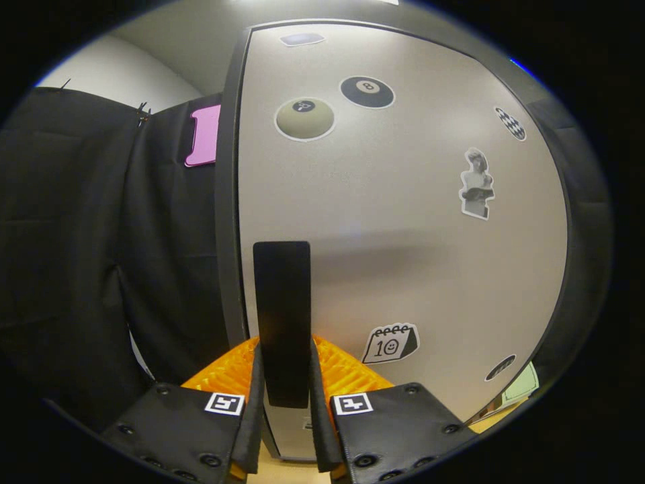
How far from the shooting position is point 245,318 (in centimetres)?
14.8

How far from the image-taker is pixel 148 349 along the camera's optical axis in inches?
19.41

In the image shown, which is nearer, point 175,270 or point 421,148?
point 421,148

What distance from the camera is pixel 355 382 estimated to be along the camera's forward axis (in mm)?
77

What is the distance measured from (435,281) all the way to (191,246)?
60.9 centimetres

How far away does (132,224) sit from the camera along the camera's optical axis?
1.578ft

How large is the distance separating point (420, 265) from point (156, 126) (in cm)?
88.1

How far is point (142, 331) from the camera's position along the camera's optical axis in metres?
0.486

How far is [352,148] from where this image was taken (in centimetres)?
13.0

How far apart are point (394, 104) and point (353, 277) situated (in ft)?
0.537

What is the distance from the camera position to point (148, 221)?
1.646 ft

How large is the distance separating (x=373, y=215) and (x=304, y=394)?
0.491ft

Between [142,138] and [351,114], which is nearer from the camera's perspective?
[351,114]

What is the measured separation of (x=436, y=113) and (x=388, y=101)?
0.047m

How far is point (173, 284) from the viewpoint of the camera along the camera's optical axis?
1.724 feet

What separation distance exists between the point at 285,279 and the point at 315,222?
4.8 centimetres

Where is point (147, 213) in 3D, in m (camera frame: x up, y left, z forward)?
(0.109, 0.544, 0.501)

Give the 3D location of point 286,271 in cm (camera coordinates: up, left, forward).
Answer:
(-1.9, 2.0, 11.7)

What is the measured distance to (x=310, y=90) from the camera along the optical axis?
136mm

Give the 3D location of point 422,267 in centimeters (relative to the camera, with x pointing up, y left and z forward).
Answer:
(-2.0, -7.4, 14.5)

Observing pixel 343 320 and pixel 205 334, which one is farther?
pixel 205 334
